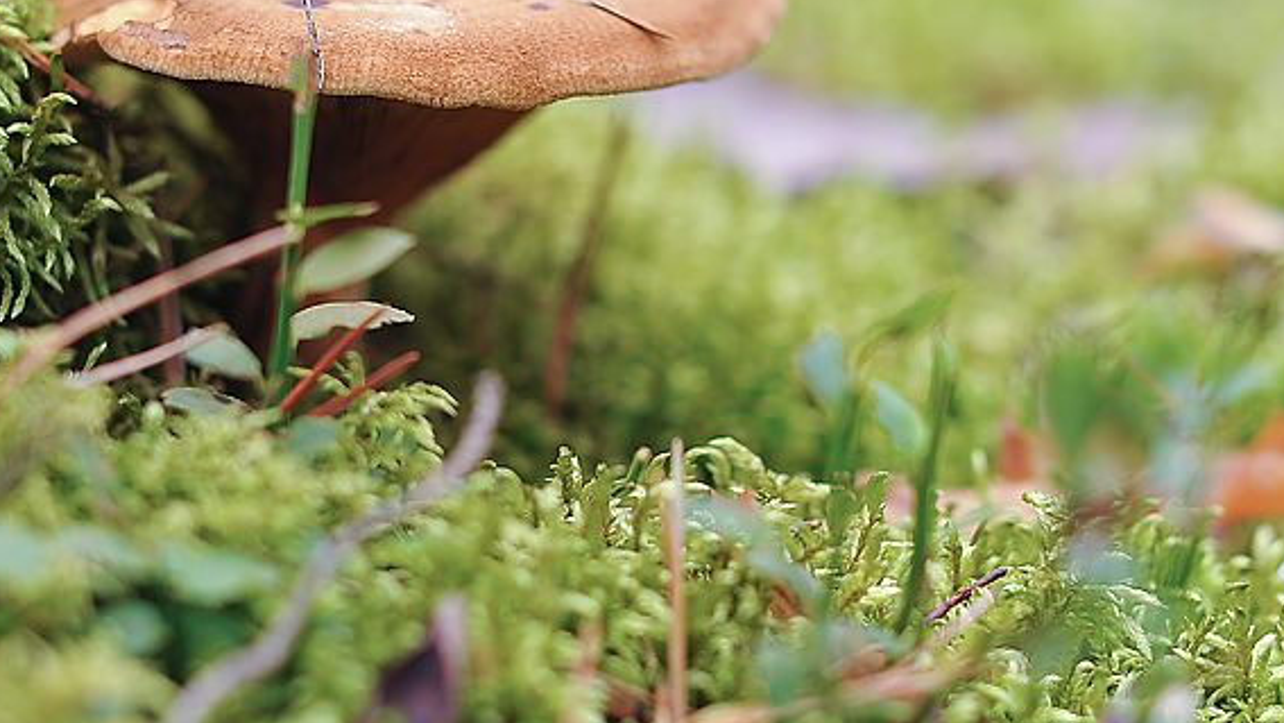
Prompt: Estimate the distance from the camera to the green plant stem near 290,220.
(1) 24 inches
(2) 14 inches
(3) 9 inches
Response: 3

